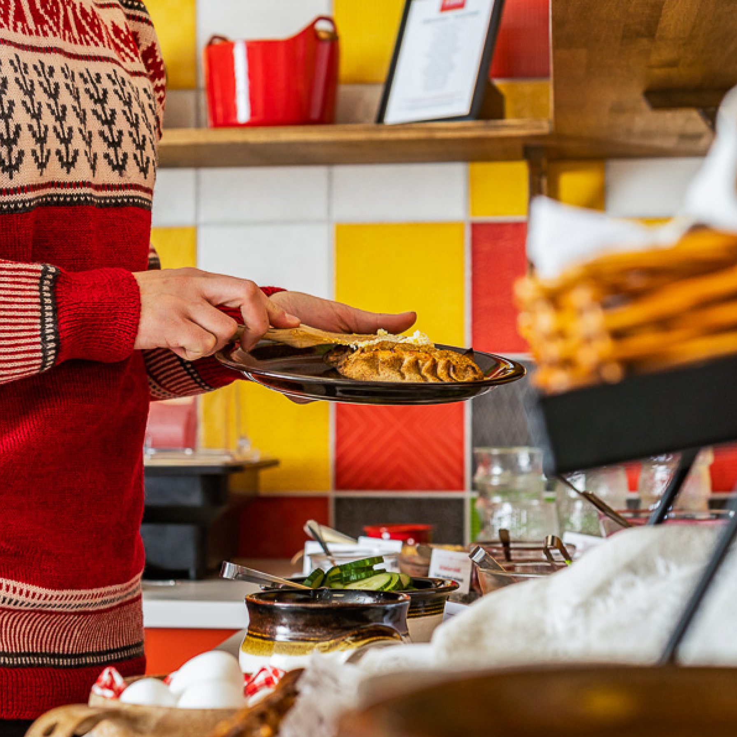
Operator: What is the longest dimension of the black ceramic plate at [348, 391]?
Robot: about 0.25 m
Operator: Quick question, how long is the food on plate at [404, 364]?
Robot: about 0.13 m
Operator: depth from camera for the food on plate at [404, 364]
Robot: about 1.56 m
